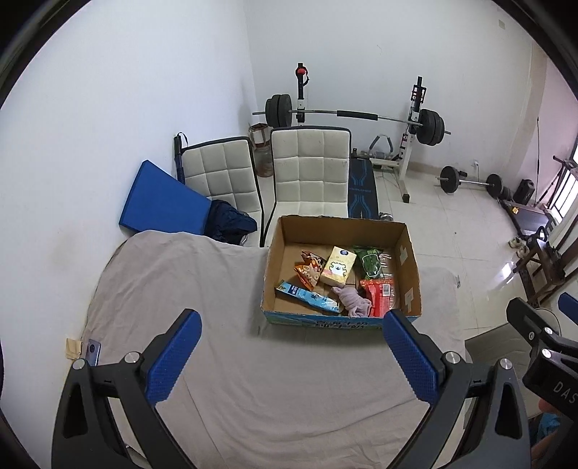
[request] Is the separation between pixel column 408, row 394 and the camera under 25 centimetres? Write 1 for yes and 0 for no.
[reply] 0
[request] Taking pixel column 378, row 411 as the closer one, how much farther is pixel column 407, row 137? Round it. Don't use digits.
[reply] One hundred twenty-eight centimetres.
[request] Give the depth of pixel column 169, row 111 relative to the camera. Round it. Don't use digits.
[reply] Eighty-two centimetres.
[request] Range to pixel column 356, row 407? Round it. Don't use digits.
[reply] Thirty-seven centimetres.
